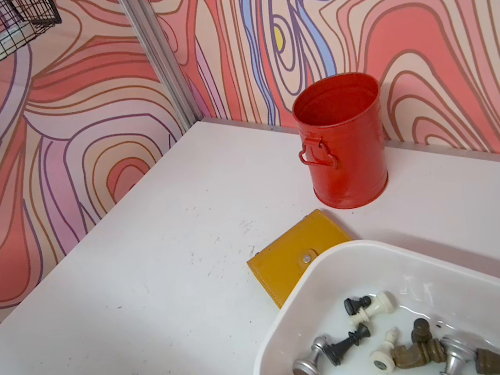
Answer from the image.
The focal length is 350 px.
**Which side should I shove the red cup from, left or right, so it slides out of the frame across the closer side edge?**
Left

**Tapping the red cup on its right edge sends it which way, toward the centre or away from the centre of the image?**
Toward the centre

